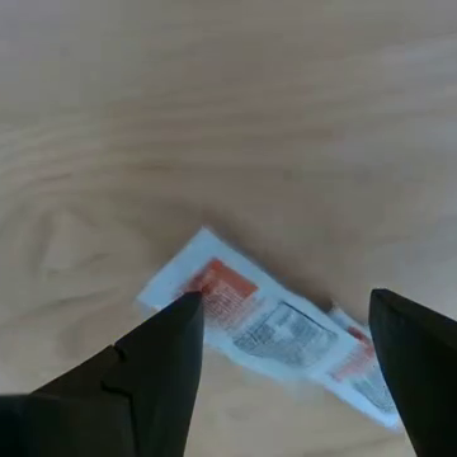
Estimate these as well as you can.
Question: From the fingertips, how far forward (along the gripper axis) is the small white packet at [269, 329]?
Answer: 9 mm.

